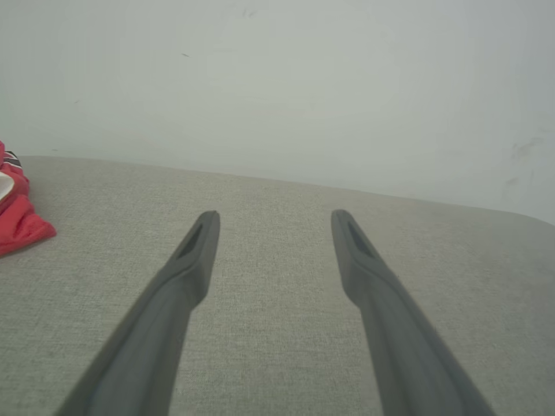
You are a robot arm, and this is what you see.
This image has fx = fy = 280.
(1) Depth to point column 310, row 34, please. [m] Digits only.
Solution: 0.52
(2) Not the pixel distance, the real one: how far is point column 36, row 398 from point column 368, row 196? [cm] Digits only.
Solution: 46
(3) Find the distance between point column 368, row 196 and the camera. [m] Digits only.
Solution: 0.49
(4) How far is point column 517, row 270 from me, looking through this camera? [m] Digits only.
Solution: 0.36
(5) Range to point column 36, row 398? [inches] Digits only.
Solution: 6
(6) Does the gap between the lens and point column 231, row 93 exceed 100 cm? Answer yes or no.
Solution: no
